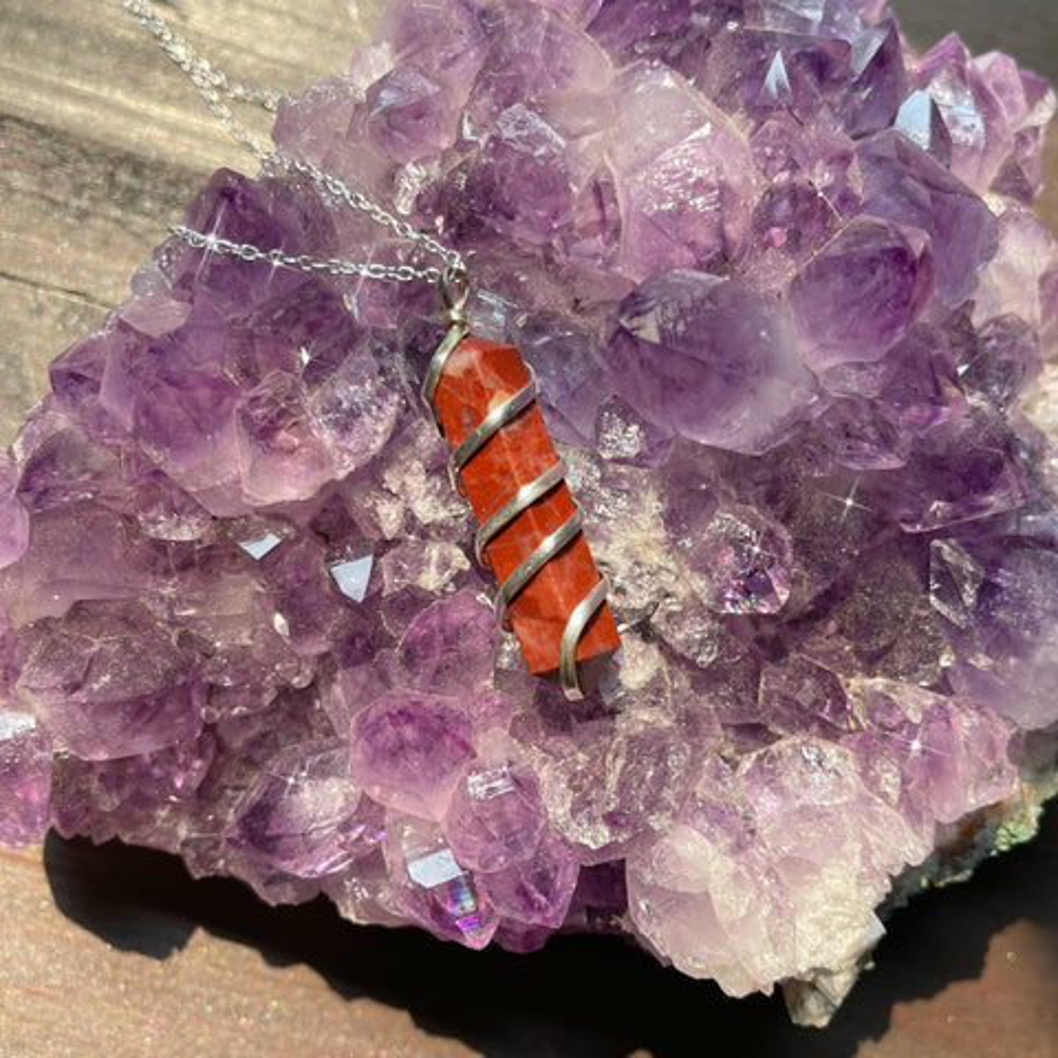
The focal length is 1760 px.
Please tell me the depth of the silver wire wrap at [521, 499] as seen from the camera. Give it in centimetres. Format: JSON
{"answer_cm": 16.3}
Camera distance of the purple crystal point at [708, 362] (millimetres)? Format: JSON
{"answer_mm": 162}
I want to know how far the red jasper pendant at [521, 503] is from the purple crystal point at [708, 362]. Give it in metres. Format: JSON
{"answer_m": 0.022}
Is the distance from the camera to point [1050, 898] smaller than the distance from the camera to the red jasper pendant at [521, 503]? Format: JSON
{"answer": false}
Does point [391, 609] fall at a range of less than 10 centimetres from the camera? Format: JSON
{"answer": false}
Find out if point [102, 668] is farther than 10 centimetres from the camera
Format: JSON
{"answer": true}
